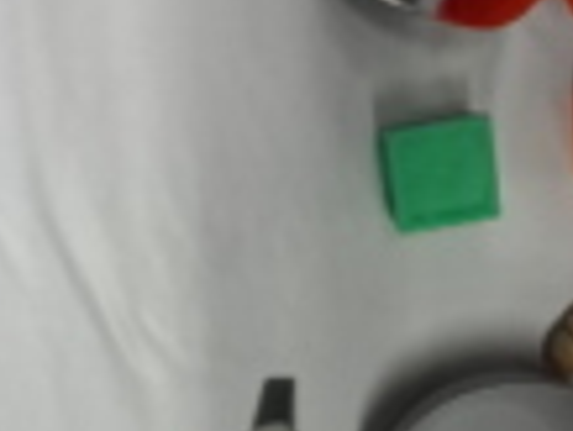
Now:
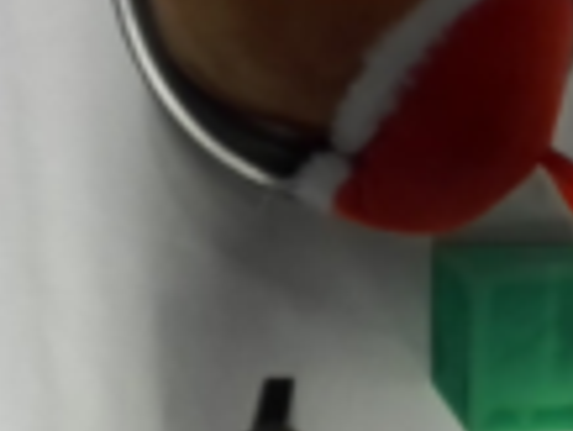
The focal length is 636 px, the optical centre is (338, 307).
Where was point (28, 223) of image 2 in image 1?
[238, 43]
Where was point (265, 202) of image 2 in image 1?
[381, 28]
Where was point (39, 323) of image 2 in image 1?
[243, 107]
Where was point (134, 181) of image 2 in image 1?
[302, 15]
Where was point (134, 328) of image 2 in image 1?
[299, 111]
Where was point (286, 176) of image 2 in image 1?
out of view
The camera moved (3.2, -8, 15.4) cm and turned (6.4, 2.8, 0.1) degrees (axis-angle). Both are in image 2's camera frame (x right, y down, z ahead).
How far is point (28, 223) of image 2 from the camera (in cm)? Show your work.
Same point in image 1: (238, 43)
Lens distortion: small
Corrected for the turn = (238, 43) rotated by (-6.4, -2.8, -0.1) degrees = (210, 121)
Parallax in x = 210 - 28 = 182 px
Pixels from centre = 210 - 338 = -128 px
Depth = (focal length * move right - pixels from centre * move ahead) / parallax = (636 * 3.2 - (-128) * 15.4) / 182 = (2035.2 - (-1971.2)) / 182 = 4006.4 / 182 = 22.0 cm
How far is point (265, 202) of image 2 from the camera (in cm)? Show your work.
Same point in image 1: (381, 28)
Lens distortion: small
Corrected for the turn = (381, 28) rotated by (-6.4, -2.8, -0.1) degrees = (348, 110)
Parallax in y = 110 - 202 = -92 px
Pixels from centre = 110 - 307 = -197 px
Depth = (focal length * move down - pixels from centre * move ahead) / parallax = (636 * (-8) - (-197) * 15.4) / (-92) = (-5088 - (-3033.8)) / (-92) = -2054.2 / (-92) = 22.3 cm
